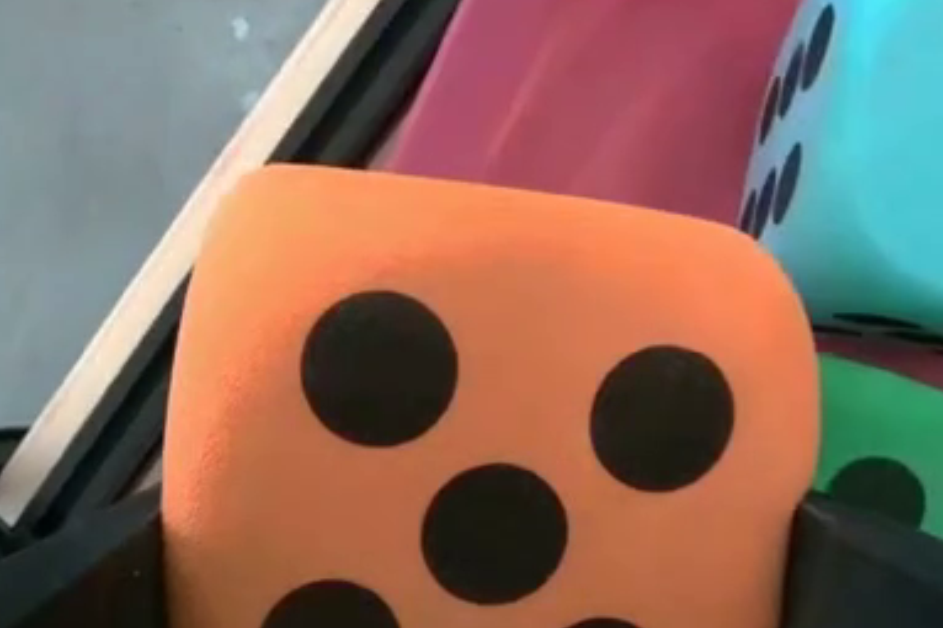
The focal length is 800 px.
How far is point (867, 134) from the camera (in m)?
0.144
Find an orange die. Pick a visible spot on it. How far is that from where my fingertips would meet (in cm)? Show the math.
Where the fingertips would meet: at (479, 508), depth ≈ 11.0 cm
Orange die: at (486, 562), depth ≈ 9.2 cm
Forward = object depth - fingertip depth = 9.2 - 11.0 = -1.8 cm
Right of the fingertips ≈ -0.1 cm
Down from the fingertips ≈ 0.3 cm
Distance = sqrt(forward^2 + right^2 + down^2) = sqrt((-1.8)^2 + (-0.1)^2 + 0.3^2) = 1.8 cm
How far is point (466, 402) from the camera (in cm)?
9.0
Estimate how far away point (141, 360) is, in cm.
24.5
